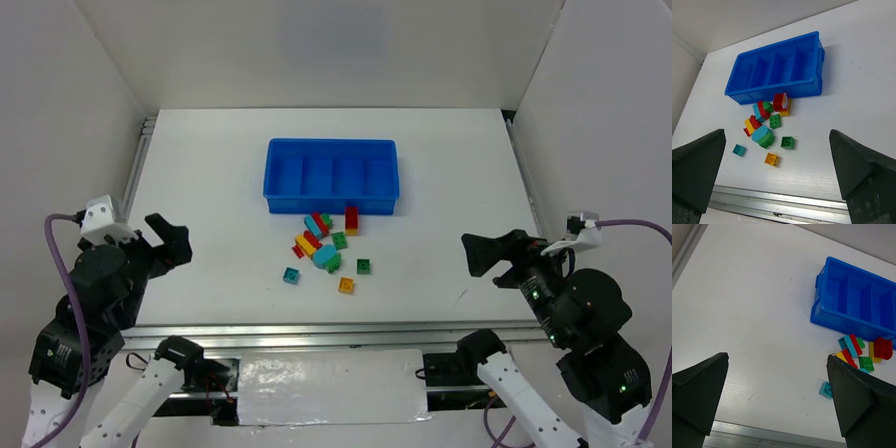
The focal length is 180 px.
- If you measured from the camera, how much farther would the legos located at column 775, row 121 be than the white table located at column 873, row 93?
- 0.091 m
- If you measured from the camera, how much farther would the surface at column 804, row 61 be than the red brick located at column 780, row 100?
- 0.101 m
- If you measured from the camera, how much farther would the surface at column 817, row 45 be than the surface at column 822, row 182?
- 0.103 m
- If you measured from the camera, how much farther would the blue tray located at column 770, row 91 be than the surface at column 818, row 166?
- 0.123 m
- If you measured from the camera, how much farther would the surface at column 881, row 117 be than the surface at column 842, row 167?
- 0.332 m
